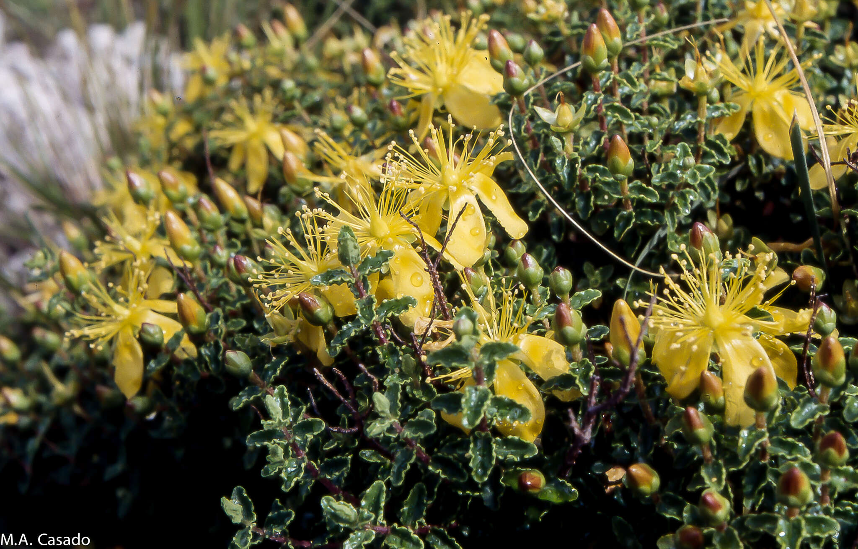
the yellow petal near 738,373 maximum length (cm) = 1.3
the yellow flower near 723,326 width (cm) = 2.5
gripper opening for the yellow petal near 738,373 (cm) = 0.7
